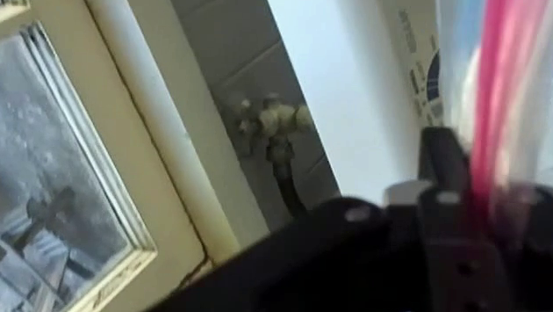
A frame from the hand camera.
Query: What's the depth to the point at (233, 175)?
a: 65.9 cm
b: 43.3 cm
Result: a
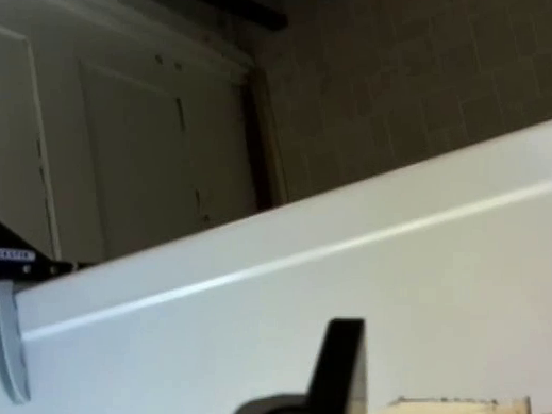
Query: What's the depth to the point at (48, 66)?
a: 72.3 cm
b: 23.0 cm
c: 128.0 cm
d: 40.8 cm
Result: c
